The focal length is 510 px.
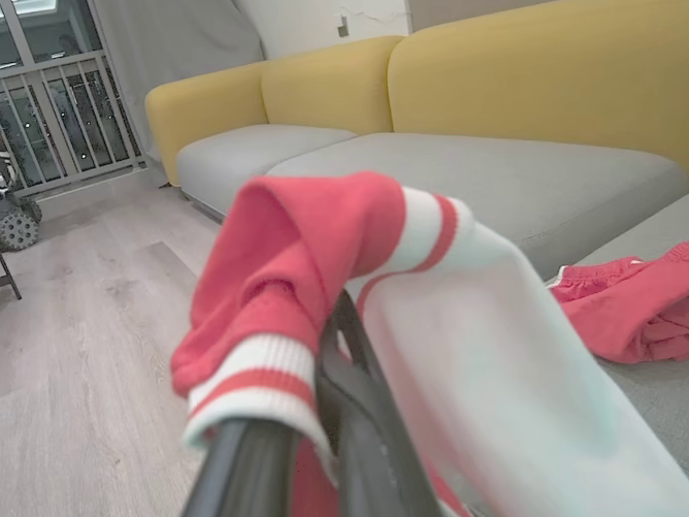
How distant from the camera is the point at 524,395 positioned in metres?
0.117

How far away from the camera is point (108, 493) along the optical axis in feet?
3.267

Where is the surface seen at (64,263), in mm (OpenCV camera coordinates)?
(-1380, 25, 2420)

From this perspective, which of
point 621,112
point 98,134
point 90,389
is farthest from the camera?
point 98,134

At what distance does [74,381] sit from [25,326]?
586 millimetres

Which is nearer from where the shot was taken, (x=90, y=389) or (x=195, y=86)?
(x=90, y=389)

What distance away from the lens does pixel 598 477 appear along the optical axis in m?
0.116

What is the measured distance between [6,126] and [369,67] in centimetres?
282.8

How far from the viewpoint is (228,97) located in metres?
2.924

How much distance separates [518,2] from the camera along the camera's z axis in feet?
5.356

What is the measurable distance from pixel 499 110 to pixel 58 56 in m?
3.319

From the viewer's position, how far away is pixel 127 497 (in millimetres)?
976

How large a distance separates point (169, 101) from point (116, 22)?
3.344 feet

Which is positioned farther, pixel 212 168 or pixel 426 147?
pixel 212 168

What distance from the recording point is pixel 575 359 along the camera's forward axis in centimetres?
11.8

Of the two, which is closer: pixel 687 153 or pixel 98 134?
pixel 687 153

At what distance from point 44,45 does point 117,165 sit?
95.9 centimetres

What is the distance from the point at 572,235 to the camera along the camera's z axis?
907 mm

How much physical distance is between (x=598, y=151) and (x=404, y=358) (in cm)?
121.7

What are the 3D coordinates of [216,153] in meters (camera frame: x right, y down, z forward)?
(-0.600, -0.491, 2.305)

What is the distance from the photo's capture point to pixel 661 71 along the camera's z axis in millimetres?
1094

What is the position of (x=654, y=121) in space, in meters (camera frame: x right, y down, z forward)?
(0.704, -0.313, 1.147)

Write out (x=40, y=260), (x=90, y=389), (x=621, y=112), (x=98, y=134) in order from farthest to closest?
(x=98, y=134), (x=40, y=260), (x=90, y=389), (x=621, y=112)
